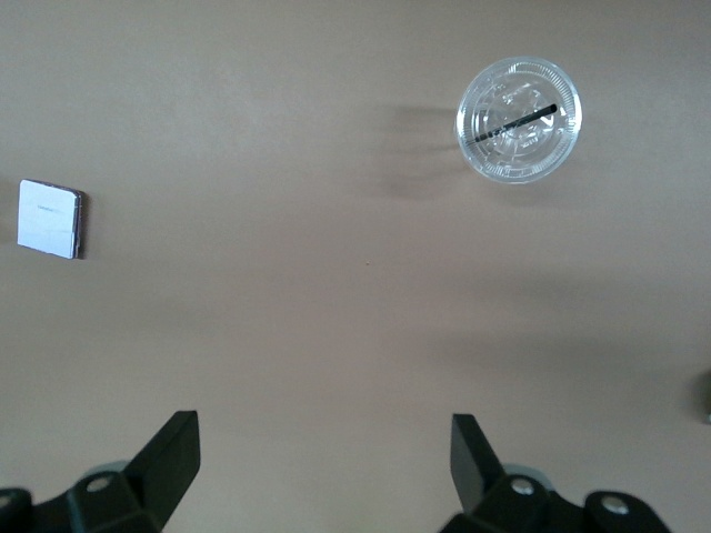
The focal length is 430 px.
Question: Of the point at (38, 370) and the point at (656, 171), which has the smaller depth?
Answer: The point at (656, 171)

Question: How far from the camera would you say the point at (122, 47) is? Measure in centimeters.
Answer: 49.5 centimetres

Question: what depth is the point at (232, 97) at
Measure in centimeters.
Answer: 49.6 centimetres

